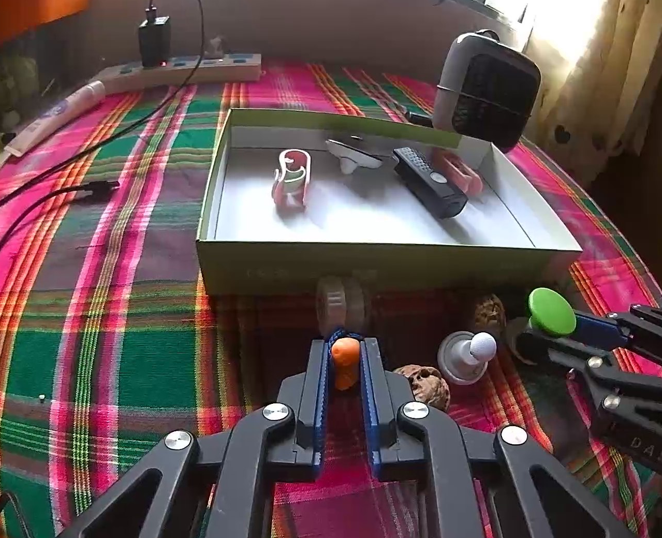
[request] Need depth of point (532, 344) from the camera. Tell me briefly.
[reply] 13.9 centimetres, roughly.
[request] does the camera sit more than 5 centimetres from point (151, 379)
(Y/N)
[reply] Y.
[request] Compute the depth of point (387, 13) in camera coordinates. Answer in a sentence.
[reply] The depth is 45.3 centimetres.
